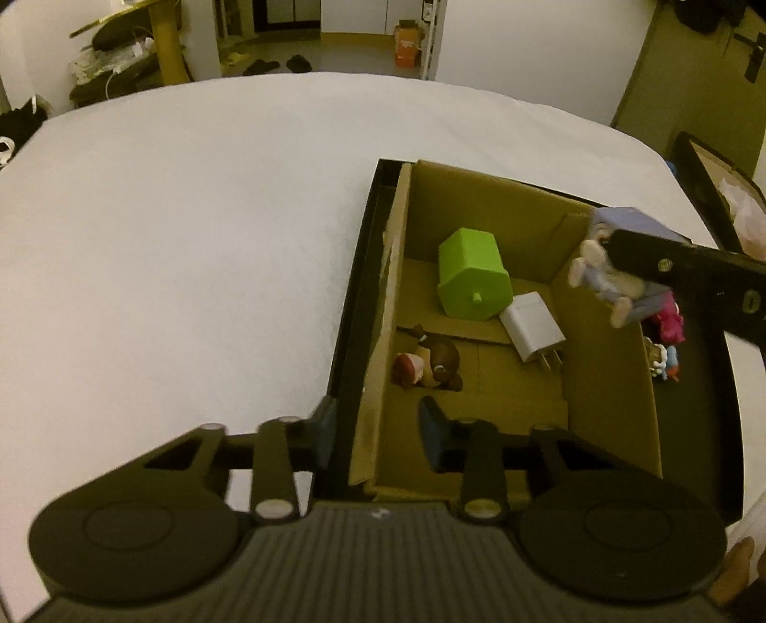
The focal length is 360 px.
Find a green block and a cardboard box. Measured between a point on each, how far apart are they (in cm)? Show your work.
Green block: pixel (474, 282), depth ≈ 22.3 cm
Cardboard box: pixel (599, 397), depth ≈ 18.7 cm
Difference in the image plane ≈ 10.4 cm
Depth difference = 22.3 − 18.7 = 3.6 cm
Total distance = √(difference in the image plane² + depth difference²) = √(10.4² + 3.6²) = 11.0 cm
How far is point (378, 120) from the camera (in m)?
0.435
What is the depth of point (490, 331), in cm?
24.7
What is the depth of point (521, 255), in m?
0.257
